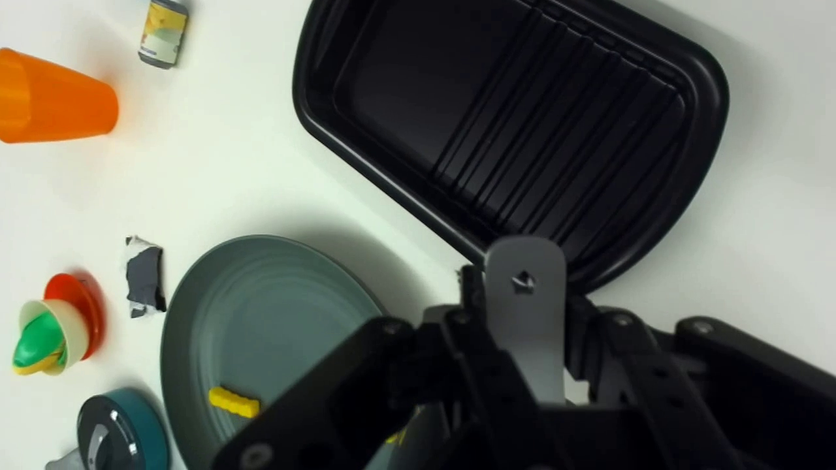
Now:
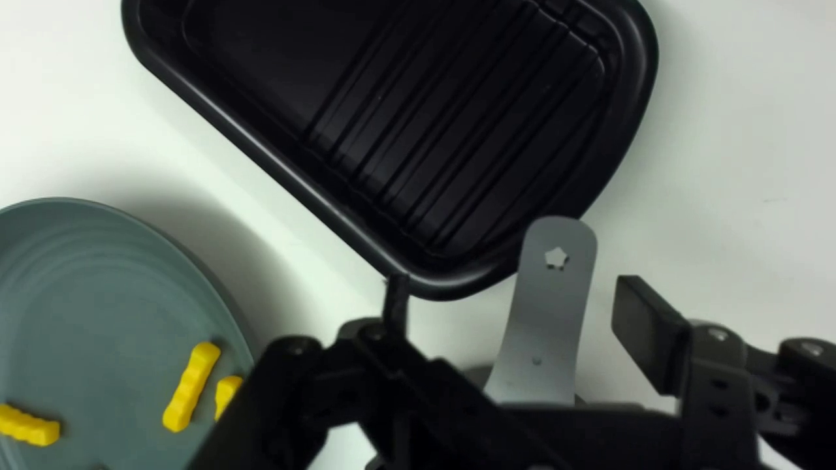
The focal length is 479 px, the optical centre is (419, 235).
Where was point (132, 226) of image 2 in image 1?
[307, 253]
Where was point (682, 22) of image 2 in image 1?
[755, 55]
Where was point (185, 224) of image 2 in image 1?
[341, 248]
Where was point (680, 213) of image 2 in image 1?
[765, 223]
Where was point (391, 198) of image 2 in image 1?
[503, 221]
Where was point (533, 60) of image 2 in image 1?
[619, 100]
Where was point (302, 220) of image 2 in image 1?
[431, 242]
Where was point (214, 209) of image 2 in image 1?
[363, 236]
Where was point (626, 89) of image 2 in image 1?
[700, 124]
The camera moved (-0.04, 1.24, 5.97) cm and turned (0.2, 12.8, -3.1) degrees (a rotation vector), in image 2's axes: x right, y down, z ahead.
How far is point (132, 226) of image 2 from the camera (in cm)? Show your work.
Same point in image 1: (307, 253)
Lens distortion: small
Without the rotation = (307, 253) rotated by (-0.2, -12.8, 3.1) degrees = (185, 247)
Shift in x = 185 - 132 = 53 px
Pixels from centre = 185 - 419 = -234 px
Depth = (focal length · move right - pixels from centre · move ahead) / shift = (479 · (-0.04) - (-234) · 5.97) / 53 = (-19.16 - (-1396.98)) / 53 = 1377.82 / 53 = 26.0 cm
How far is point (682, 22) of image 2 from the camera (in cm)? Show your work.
Same point in image 1: (755, 55)
Lens distortion: small
Without the rotation = (755, 55) rotated by (-0.2, -12.8, 3.1) degrees = (622, 91)
Shift in y = 91 - 22 = 69 px
Pixels from centre = 91 - 235 = -144 px
Depth = (focal length · move down - pixels from centre · move ahead) / shift = (479 · 1.24 - (-144) · 5.97) / 69 = (593.96 - (-859.68)) / 69 = 1453.64 / 69 = 21.1 cm
